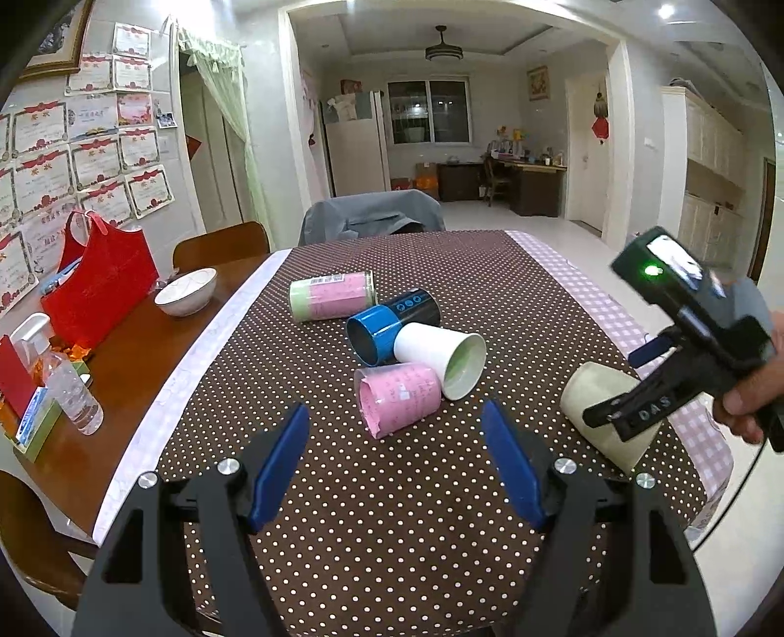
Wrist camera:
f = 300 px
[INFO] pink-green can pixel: (331, 297)
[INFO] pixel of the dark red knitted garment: Not in the image
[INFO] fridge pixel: (351, 147)
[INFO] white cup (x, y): (441, 358)
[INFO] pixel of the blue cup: (387, 326)
